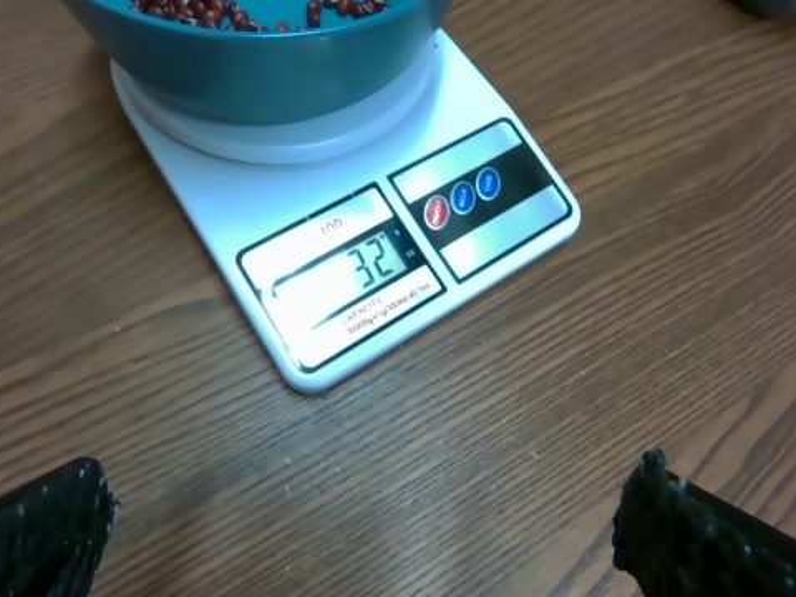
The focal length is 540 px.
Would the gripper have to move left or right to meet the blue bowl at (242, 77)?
left
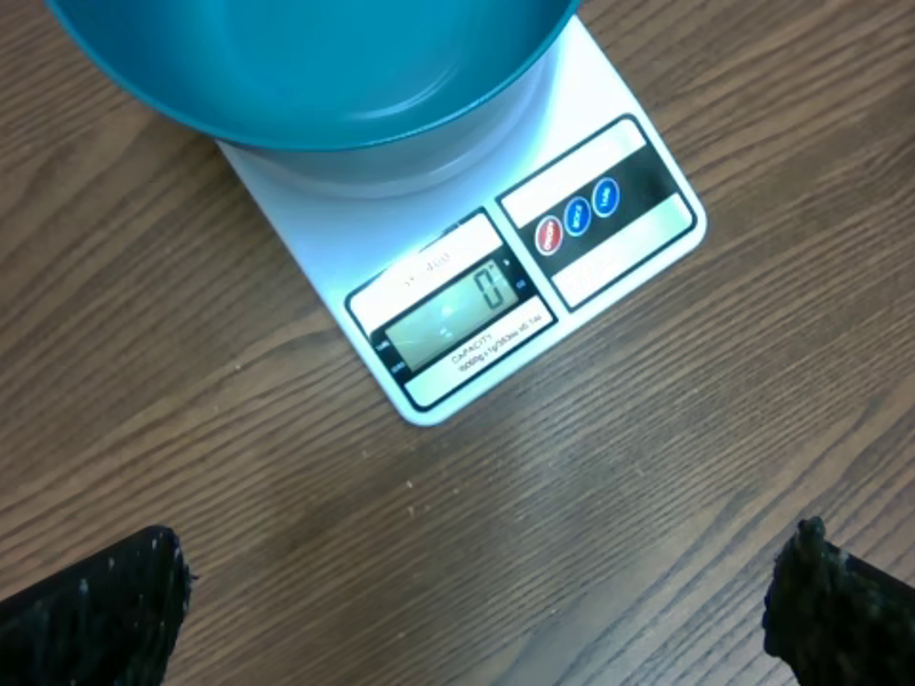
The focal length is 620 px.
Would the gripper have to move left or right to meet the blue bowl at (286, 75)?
left
